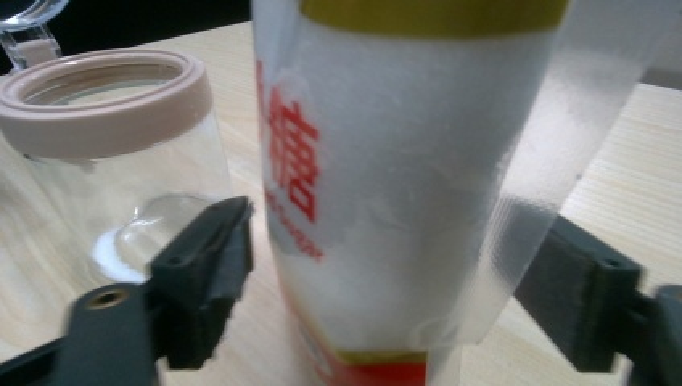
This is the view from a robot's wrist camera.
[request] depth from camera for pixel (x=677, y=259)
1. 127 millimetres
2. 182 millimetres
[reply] 2
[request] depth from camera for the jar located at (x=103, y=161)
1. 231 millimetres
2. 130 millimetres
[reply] 2
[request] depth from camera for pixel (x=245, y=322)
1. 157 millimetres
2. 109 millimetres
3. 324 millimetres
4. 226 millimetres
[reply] 1
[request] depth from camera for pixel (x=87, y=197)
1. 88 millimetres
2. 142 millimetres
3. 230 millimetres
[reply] 2
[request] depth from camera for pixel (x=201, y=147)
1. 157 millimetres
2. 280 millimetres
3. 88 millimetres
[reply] 1
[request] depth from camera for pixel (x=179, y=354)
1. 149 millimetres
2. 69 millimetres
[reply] 2
